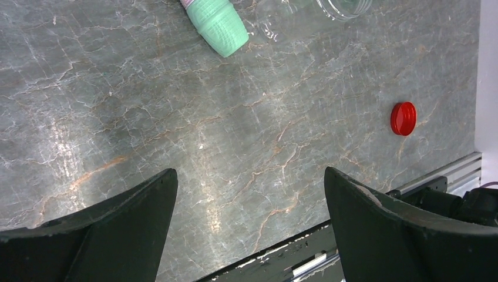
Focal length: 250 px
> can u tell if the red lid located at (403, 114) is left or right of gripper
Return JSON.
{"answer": "right"}
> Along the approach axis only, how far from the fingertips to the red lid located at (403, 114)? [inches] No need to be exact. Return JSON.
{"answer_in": 10}
